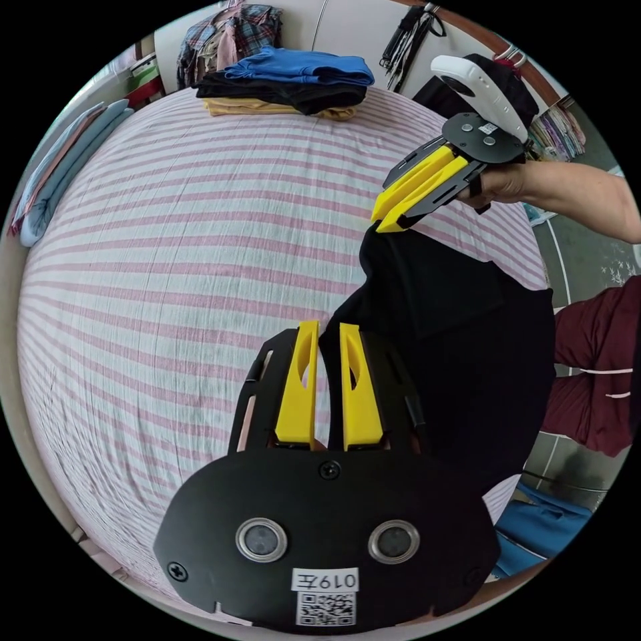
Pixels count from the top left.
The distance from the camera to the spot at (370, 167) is 0.243 m.
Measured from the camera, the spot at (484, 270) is 0.249 m away.
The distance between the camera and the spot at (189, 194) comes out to 0.186 m.
